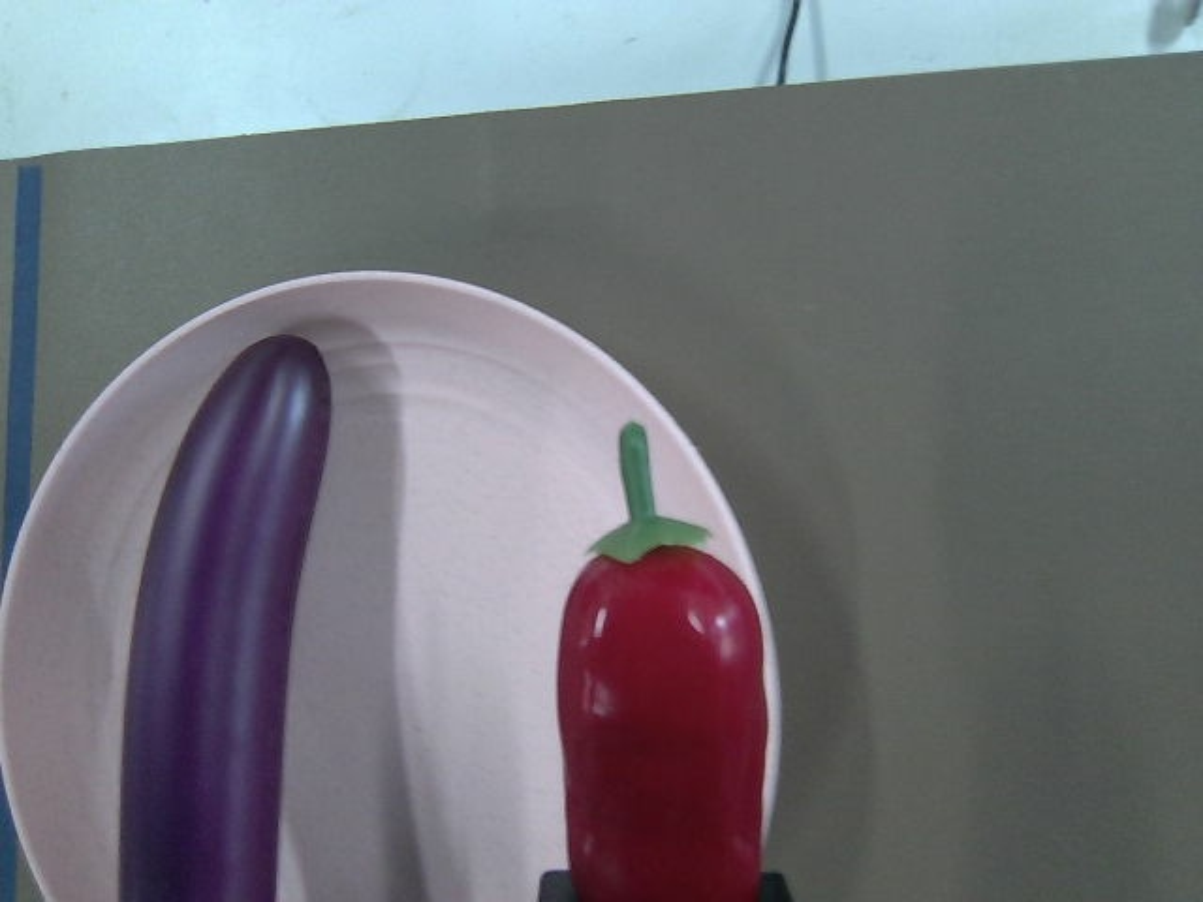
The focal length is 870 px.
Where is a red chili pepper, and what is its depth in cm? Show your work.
Pixel: (664, 722)
Edges: (559, 662), (764, 662)
Size in the image = 764 - 559 = 205 px
Real size: about 3.1 cm
Depth = focal length * real size / size in the image = 870 * 3.1 / 205 = 13.2 cm
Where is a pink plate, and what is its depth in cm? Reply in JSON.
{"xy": [450, 472], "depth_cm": 28.4}
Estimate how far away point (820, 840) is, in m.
0.259
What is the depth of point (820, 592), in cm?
26.5
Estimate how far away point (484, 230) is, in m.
0.296
